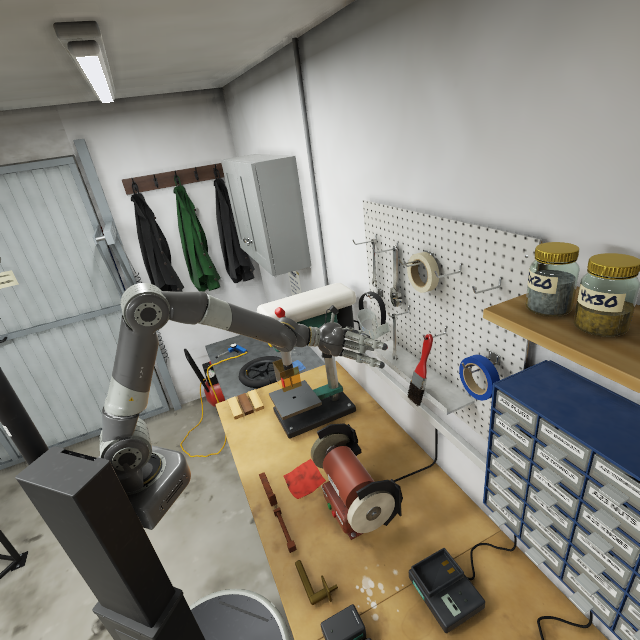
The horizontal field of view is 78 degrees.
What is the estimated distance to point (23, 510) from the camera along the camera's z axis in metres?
2.64

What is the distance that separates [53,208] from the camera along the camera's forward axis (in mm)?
2553

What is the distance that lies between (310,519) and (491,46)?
1376 millimetres

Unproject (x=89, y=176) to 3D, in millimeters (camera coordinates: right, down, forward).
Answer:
(-1487, -926, 2537)

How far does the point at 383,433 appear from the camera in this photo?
1.63 m

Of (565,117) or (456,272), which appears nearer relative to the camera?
(565,117)

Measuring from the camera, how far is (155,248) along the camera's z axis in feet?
9.13

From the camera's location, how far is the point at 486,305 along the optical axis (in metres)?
0.96

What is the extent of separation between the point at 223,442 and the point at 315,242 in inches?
71.24

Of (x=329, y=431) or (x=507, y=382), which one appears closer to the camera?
(x=507, y=382)

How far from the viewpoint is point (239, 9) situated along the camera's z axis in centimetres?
104.6

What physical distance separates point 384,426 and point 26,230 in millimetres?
2561

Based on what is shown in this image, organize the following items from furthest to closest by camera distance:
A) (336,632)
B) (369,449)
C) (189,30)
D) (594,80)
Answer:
1. (369,449)
2. (189,30)
3. (336,632)
4. (594,80)

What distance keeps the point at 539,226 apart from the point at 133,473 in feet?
3.66

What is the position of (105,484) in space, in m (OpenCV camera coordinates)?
(-0.484, 0.371, 0.887)

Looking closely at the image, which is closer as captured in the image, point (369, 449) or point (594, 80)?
point (594, 80)

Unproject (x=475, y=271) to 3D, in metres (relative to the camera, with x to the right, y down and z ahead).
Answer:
(0.378, -0.118, 0.956)

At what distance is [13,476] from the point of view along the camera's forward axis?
2.94m

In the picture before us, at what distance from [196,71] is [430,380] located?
1.83 meters

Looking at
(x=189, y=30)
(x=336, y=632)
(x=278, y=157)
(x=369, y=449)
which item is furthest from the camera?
(x=278, y=157)

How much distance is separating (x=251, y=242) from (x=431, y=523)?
1.64 meters

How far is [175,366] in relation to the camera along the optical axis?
3.32 m

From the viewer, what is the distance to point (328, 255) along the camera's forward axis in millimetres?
1843
